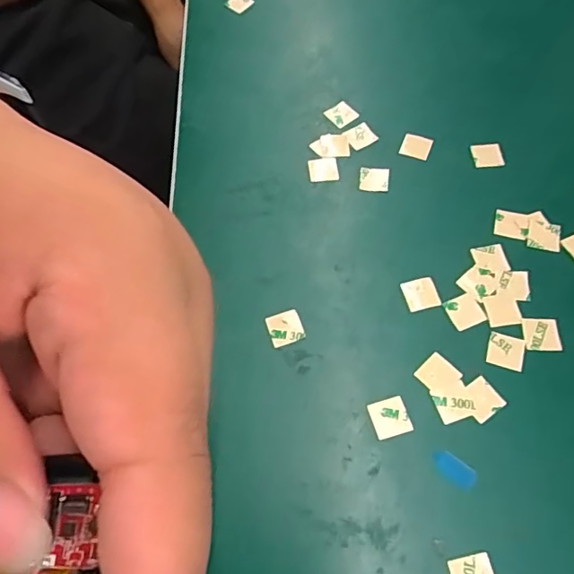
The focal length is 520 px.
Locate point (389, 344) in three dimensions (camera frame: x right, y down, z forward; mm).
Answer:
(46, 26, 234)

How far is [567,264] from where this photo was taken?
0.250 m

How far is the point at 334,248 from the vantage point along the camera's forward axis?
0.256 metres

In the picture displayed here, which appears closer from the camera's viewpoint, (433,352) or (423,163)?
(433,352)

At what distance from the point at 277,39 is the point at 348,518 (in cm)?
28.4

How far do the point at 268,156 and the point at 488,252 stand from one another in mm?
125

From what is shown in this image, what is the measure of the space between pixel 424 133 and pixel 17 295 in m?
0.249

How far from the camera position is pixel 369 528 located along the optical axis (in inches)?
7.88

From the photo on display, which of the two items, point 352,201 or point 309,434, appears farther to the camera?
point 352,201

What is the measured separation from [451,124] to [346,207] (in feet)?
0.275

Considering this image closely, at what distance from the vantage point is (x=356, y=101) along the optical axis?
303 mm

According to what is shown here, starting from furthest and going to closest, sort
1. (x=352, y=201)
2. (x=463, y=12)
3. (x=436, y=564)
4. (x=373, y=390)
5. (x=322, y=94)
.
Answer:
(x=463, y=12), (x=322, y=94), (x=352, y=201), (x=373, y=390), (x=436, y=564)

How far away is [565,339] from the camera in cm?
23.3

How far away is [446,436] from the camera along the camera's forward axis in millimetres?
215

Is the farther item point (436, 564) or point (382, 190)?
point (382, 190)

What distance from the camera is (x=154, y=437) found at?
85 millimetres

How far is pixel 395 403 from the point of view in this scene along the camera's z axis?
221 mm

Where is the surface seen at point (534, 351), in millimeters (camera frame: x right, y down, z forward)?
(110, 28, 230)

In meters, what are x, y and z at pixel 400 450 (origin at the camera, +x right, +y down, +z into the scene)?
(0.046, 0.067, 0.213)

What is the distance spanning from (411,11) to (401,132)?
11.1 centimetres

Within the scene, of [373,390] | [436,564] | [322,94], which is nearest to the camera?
[436,564]

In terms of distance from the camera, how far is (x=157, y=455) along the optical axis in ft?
0.277
